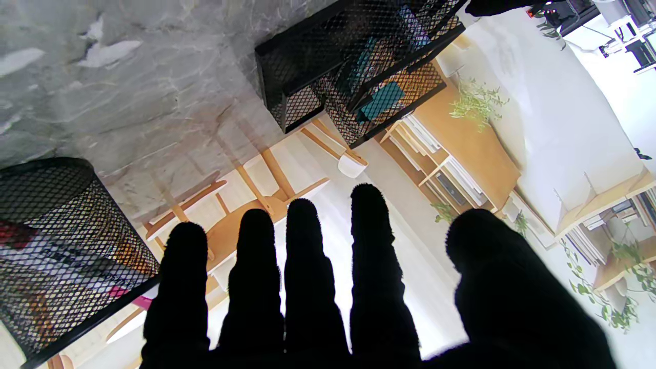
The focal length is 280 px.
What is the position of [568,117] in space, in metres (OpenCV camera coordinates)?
(0.591, -0.165, 0.661)

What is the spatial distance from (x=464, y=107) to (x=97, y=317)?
0.695 metres

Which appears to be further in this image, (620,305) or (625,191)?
(625,191)

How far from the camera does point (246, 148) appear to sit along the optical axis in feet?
1.372

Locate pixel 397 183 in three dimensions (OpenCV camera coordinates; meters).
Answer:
(0.143, -0.006, 0.524)

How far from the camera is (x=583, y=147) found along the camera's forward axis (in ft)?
2.138

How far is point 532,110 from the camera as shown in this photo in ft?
2.176

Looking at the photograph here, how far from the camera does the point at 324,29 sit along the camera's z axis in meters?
0.204

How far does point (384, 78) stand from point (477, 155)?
1.539ft

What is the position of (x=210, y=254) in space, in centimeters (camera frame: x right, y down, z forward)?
(-17.4, 10.7, 43.8)

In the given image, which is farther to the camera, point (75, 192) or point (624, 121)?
point (624, 121)

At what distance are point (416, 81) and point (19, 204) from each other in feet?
1.002

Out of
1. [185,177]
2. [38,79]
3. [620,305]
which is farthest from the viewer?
[620,305]

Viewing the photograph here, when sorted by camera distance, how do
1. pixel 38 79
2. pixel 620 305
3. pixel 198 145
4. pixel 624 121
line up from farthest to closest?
pixel 624 121 → pixel 620 305 → pixel 198 145 → pixel 38 79

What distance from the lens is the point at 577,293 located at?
54.2cm

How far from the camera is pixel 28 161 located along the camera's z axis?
155mm

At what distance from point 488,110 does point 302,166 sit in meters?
0.462

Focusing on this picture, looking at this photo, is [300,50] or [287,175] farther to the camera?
[287,175]

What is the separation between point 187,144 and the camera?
0.272 metres

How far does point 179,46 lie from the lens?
0.150 metres

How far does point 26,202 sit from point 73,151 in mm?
37

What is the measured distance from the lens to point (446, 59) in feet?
2.116

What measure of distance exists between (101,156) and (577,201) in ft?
2.819
